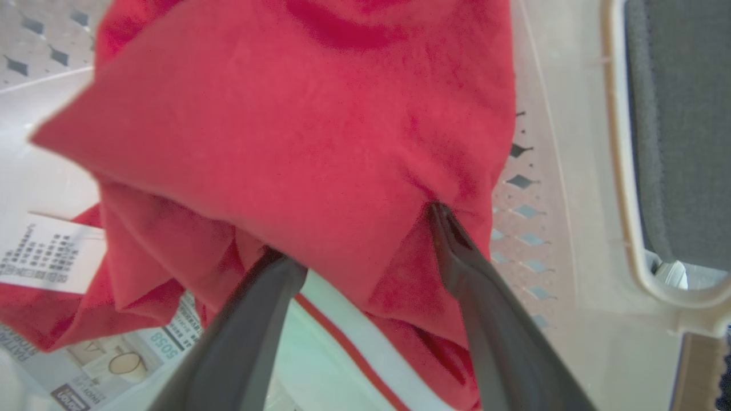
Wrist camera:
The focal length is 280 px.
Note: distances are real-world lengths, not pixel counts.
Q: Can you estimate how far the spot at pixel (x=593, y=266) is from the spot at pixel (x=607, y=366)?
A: 3.9 centimetres.
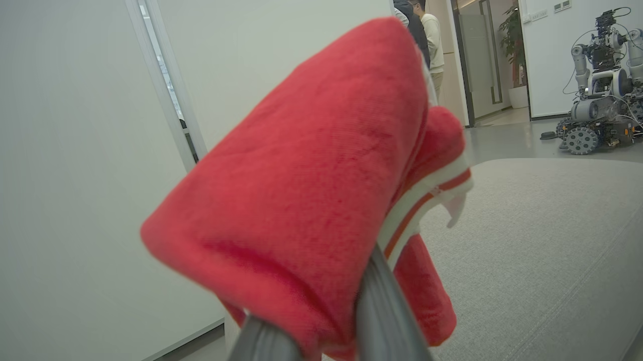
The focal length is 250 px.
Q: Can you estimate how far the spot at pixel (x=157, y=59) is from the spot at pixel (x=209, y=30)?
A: 19.6 centimetres.
